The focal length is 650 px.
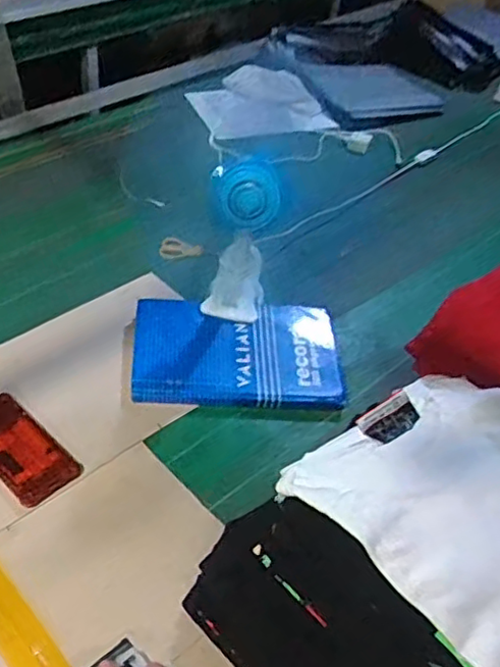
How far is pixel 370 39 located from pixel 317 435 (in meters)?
1.27

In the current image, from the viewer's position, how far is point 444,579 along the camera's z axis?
1.533 feet

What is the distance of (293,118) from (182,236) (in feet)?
1.72

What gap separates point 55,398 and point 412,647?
1.804 ft

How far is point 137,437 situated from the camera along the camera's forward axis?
80.2 cm

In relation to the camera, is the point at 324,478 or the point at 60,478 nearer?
the point at 324,478

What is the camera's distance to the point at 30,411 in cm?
81.4

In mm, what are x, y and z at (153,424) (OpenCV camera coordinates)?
(-125, 118, 817)

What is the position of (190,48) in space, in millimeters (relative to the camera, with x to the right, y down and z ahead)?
(-197, -904, 2158)

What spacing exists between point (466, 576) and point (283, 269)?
91.1cm

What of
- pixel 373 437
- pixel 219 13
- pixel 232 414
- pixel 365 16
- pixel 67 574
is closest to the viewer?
pixel 373 437

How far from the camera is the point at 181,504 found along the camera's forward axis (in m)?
0.74

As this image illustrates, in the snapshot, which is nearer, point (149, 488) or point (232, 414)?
point (149, 488)

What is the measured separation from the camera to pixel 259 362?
0.89 meters

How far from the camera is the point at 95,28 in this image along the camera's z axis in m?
1.96

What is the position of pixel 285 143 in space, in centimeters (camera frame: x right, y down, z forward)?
(6.6, -37.3, 134.2)

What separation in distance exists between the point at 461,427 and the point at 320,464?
0.14 meters

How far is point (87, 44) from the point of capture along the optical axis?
2000 mm

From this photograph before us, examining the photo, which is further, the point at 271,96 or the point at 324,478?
the point at 271,96

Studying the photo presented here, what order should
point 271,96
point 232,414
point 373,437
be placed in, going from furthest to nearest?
1. point 271,96
2. point 232,414
3. point 373,437

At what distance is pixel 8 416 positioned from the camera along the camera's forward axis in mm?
779

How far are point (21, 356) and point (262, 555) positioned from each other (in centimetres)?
54.8

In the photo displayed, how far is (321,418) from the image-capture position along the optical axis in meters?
0.84
